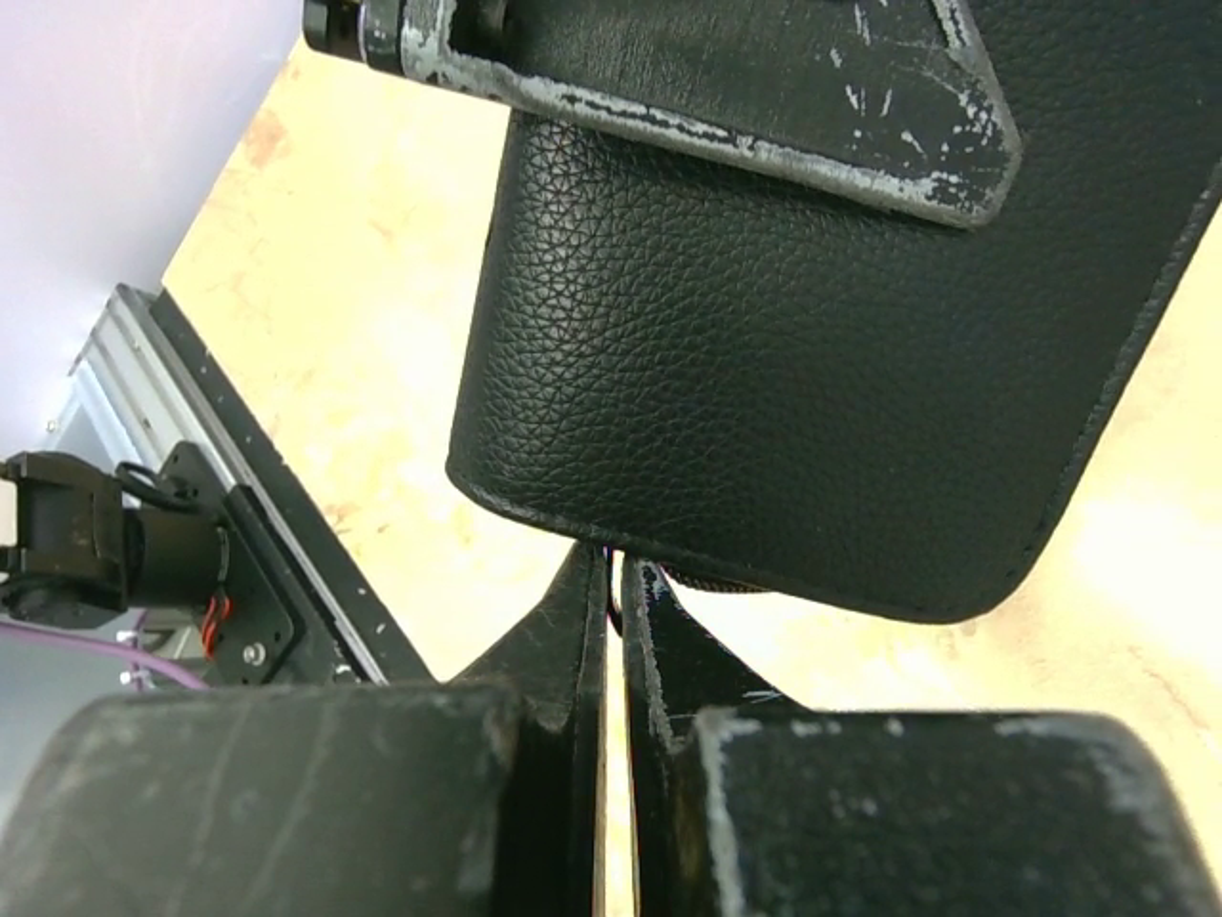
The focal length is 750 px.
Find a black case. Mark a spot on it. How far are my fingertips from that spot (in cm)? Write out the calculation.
Where the fingertips would meet: pixel (619, 561), depth: about 14.9 cm
Black case: pixel (745, 377), depth: about 11.9 cm
Forward = object depth - fingertip depth = 11.9 - 14.9 = -3.0 cm
Right of the fingertips: about 2.0 cm
Down from the fingertips: about -3.3 cm
Distance = sqrt(forward^2 + right^2 + down^2) = sqrt((-3.0)^2 + 2.0^2 + (-3.3)^2) = 4.9 cm
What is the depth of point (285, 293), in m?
0.532
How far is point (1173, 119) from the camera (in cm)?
10.4
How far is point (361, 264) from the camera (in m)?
0.495
